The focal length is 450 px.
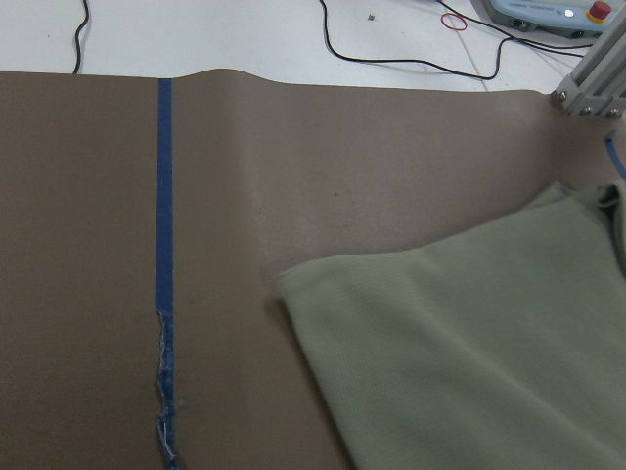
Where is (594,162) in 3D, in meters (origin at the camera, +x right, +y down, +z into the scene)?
(0.253, -0.068, 0.409)

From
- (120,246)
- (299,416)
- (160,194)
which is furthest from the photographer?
(160,194)

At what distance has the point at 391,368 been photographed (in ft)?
0.89

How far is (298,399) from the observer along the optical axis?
0.826 feet

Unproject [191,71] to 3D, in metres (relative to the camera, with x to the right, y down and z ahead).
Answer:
(-0.141, -0.191, 0.525)

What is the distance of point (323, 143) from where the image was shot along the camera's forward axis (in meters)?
0.36

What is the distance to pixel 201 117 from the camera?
347 millimetres

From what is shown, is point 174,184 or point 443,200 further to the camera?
point 443,200

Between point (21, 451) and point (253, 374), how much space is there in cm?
11.6

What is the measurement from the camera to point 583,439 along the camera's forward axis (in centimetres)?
26.8

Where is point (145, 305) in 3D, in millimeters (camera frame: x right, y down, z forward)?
(-97, 39, 263)

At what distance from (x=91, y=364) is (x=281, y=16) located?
0.53 metres

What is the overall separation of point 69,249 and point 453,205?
0.27 meters

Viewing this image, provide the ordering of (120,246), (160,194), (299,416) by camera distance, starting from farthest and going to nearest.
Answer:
1. (160,194)
2. (120,246)
3. (299,416)

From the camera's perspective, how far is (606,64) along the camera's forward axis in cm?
39.0

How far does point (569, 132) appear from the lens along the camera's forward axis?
424 mm

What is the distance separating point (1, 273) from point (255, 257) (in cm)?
14.4

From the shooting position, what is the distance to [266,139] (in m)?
0.35

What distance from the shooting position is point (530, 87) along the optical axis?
642 mm

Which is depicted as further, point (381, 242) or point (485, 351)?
point (381, 242)

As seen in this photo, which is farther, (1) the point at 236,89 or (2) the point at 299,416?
(1) the point at 236,89

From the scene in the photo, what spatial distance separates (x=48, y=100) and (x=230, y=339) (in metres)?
0.22

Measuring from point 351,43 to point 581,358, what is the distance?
1.582 ft
